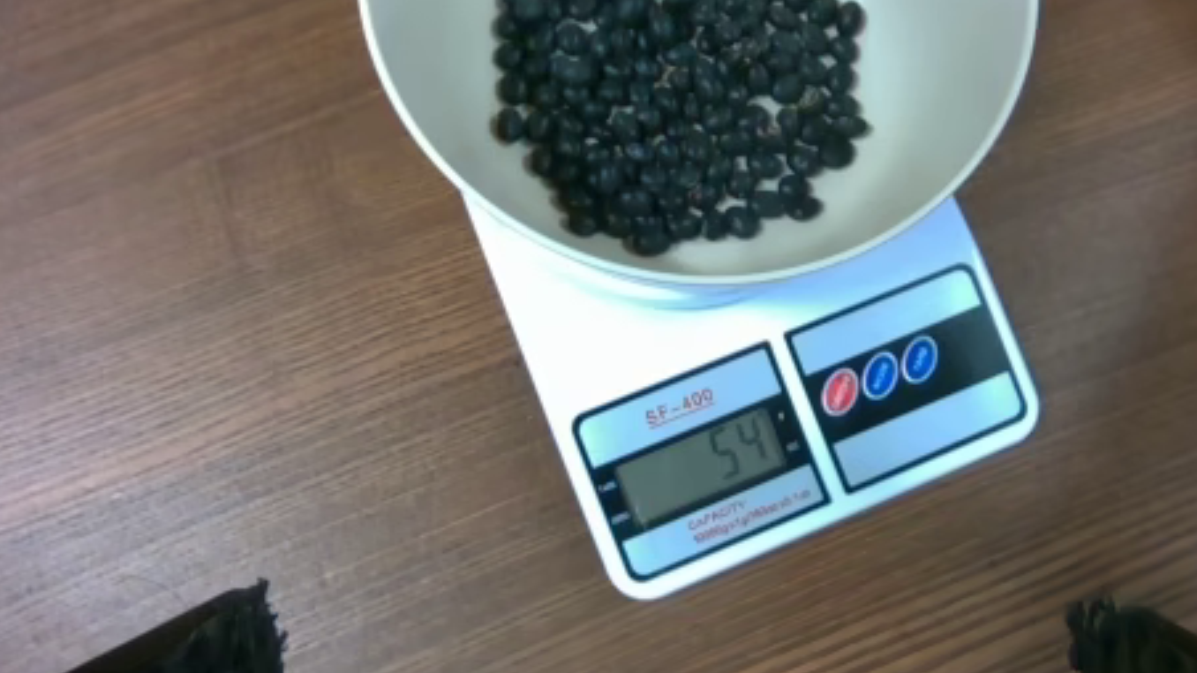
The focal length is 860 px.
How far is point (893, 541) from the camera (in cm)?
28.9
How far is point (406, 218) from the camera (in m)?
0.30
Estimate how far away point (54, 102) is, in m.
0.30
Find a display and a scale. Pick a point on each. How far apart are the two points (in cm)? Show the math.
Display: pixel (724, 457), depth ≈ 27.2 cm
Scale: pixel (758, 406), depth ≈ 27.4 cm
Offset across the image ≈ 1.9 cm
Depth offset = 27.4 - 27.2 = 0.2 cm
Total distance = √(offset across the image² + depth offset²) = √(1.9² + 0.2²) = 1.9 cm
